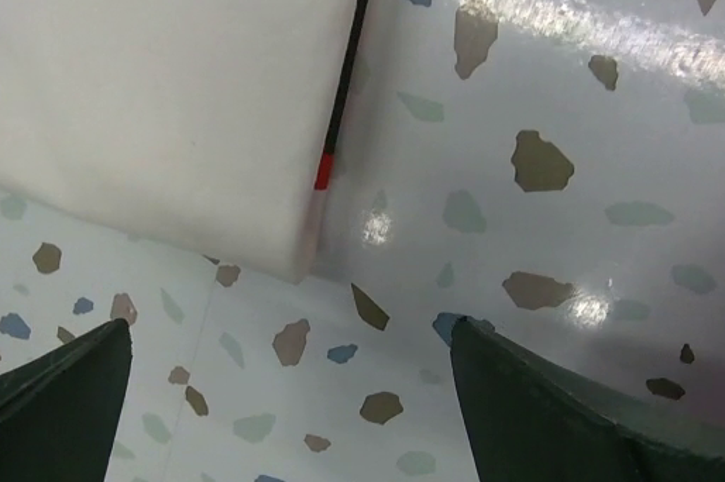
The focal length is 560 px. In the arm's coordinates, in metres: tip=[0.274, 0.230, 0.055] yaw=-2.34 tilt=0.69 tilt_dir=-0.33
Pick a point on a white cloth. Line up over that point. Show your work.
White cloth: at (134, 75)
Where the gripper would land: (334, 289)
Error right in the picture ≈ -0.055 m
Error up in the picture ≈ 0.069 m
Picture right, in the arm's axes = (cos(yaw), sin(yaw)) = (cos(-2.34), sin(-2.34)) = (-0.696, -0.718)
Picture up, in the arm's axes = (-sin(yaw), cos(yaw)) = (0.718, -0.696)
Move = error right · picture right + error up · picture up = -0.055 · (-0.696, -0.718) + 0.069 · (0.718, -0.696) = (0.088, -0.009) m
New position = tip + move = (0.274, 0.230) + (0.088, -0.009) = (0.362, 0.221) m
Length of the move = √(0.088² + (-0.009)²) = 0.088 m
Already lined up (within 0.02 m)? 0.088 ≥ 0.02, so no
